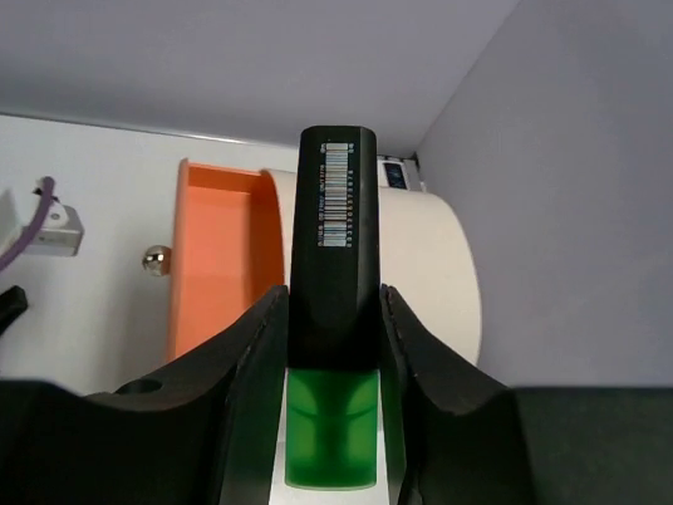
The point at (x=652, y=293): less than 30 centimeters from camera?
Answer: No.
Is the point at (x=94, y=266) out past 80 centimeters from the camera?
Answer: No.
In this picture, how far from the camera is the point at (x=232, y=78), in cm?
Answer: 67.0 centimeters.
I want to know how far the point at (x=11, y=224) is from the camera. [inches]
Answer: 14.1 inches.
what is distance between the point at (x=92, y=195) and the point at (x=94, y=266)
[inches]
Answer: 3.8 inches.
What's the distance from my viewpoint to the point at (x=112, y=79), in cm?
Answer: 64.6 centimeters.
